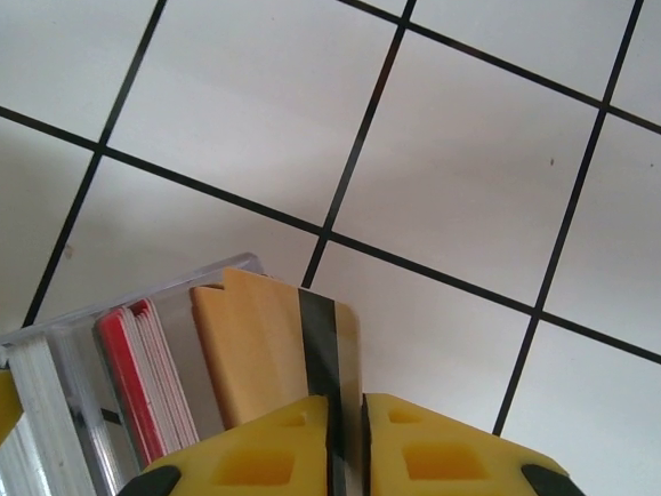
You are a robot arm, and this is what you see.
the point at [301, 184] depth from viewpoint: 193 mm.
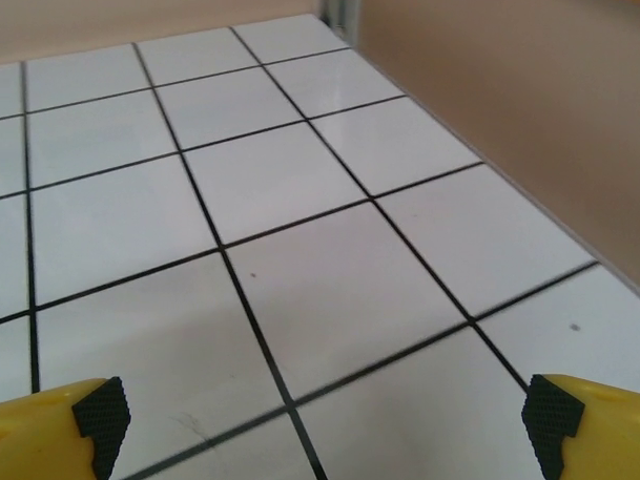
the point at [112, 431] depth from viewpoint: 88 mm.
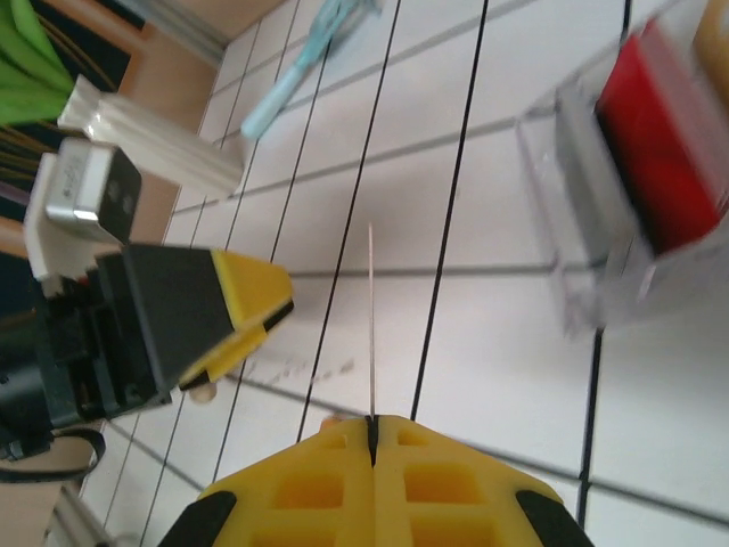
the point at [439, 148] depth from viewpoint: 325 mm.
